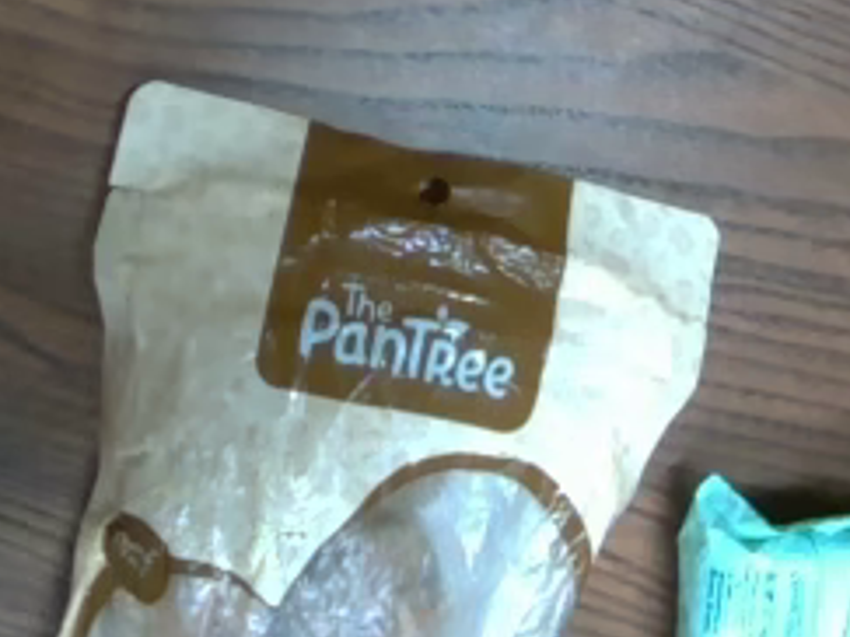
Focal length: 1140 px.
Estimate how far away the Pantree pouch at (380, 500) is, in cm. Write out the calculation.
Physical span ≈ 12.6 cm
Opposite edges: (104, 448), (595, 541)
Span in the image = √((595 − 104)² + (541 − 448)²) = 500 px
Distance from the camera = focal length × physical span ÷ span in the image = 1140 × 12.6 ÷ 500 = 28.7 cm
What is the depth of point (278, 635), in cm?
26.8
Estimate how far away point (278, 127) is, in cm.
28.2
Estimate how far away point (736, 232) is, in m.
0.310
